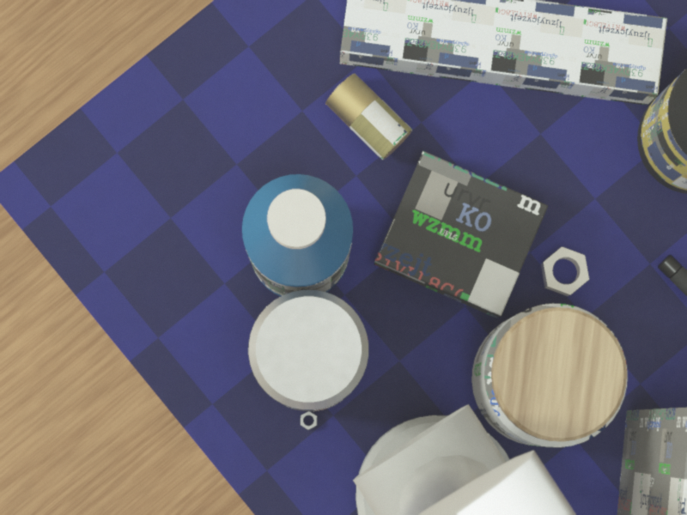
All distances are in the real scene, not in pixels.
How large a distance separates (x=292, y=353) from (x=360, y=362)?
3.8cm

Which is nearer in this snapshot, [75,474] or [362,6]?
[362,6]

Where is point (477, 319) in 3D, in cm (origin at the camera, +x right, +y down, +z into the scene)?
(8.2, 3.8, 115.6)

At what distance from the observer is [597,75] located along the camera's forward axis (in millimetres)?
1132

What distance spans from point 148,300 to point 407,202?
0.171m

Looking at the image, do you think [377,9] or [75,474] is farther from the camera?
[75,474]

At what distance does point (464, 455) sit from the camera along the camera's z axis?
97.3cm

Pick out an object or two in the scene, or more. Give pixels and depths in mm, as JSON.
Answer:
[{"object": "jar", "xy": [550, 376], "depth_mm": 1042}]

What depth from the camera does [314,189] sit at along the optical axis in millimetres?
1015

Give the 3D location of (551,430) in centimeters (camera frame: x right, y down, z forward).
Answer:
(11.5, 9.5, 104.0)

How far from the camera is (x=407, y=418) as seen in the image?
1151 mm

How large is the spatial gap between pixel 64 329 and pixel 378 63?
0.815 m

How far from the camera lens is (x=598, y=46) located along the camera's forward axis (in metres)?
1.134

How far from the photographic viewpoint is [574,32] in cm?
113.4

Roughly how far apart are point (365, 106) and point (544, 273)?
0.149m

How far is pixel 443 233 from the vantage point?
1.132 meters

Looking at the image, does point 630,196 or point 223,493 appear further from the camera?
point 223,493

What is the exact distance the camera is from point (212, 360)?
115.2 cm
